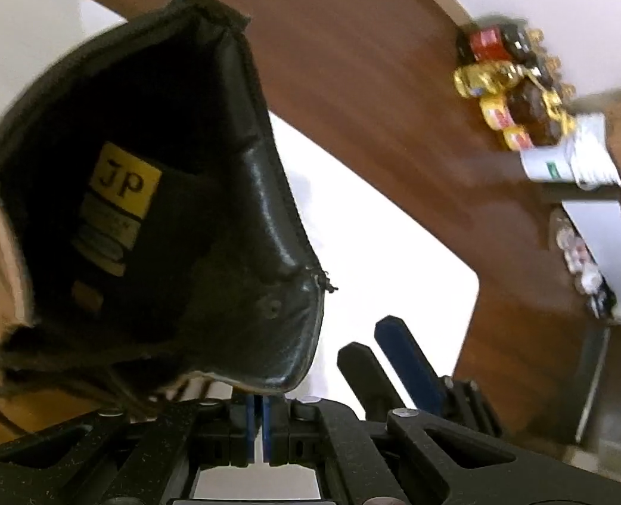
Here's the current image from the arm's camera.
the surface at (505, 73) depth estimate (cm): 137.3
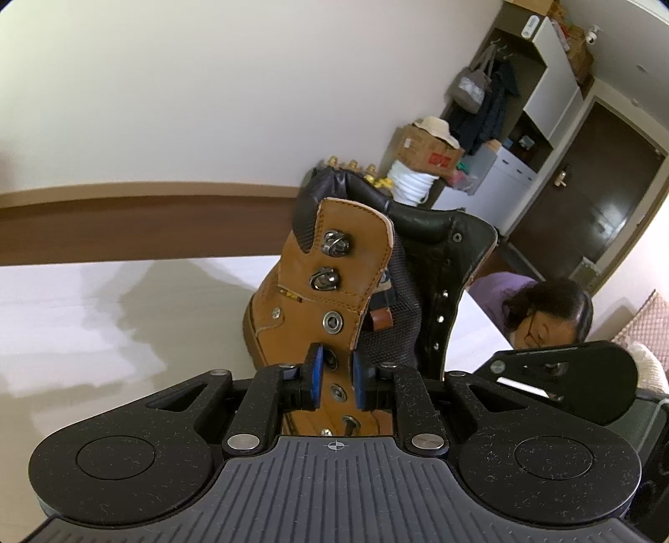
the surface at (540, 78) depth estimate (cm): 162.2
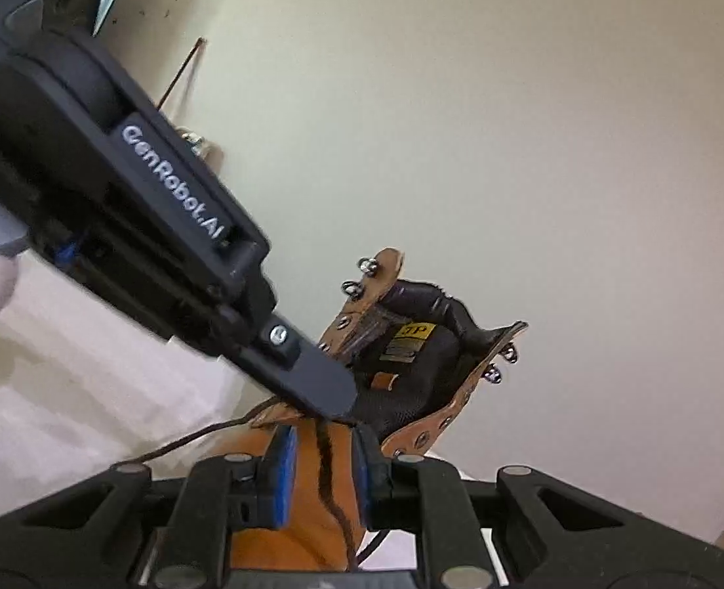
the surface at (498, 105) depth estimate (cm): 160.0
